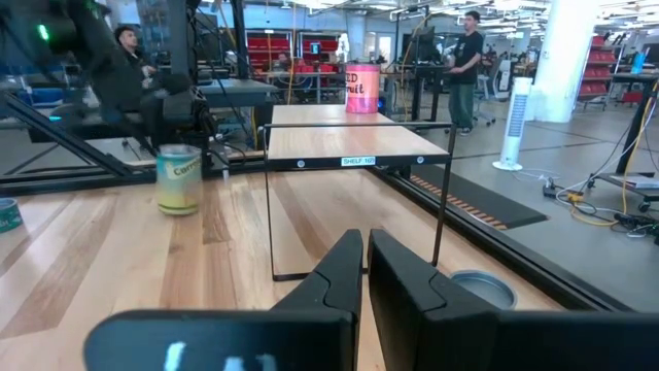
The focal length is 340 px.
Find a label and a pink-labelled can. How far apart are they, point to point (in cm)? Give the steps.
Label: at (348, 161), depth ~ 35.0 cm
Pink-labelled can: at (362, 73), depth ~ 55.7 cm
Offset across the image ~ 16.5 cm
Depth offset = 55.7 - 35.0 = 20.7 cm
Straight-line distance = sqrt(offset across the image**2 + depth offset**2) = sqrt(16.5**2 + 20.7**2) = 26.5 cm
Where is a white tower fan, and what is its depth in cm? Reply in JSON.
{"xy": [507, 164], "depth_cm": 322.3}
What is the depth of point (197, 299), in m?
0.359
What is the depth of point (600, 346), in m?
0.036
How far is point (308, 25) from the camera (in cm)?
396.0
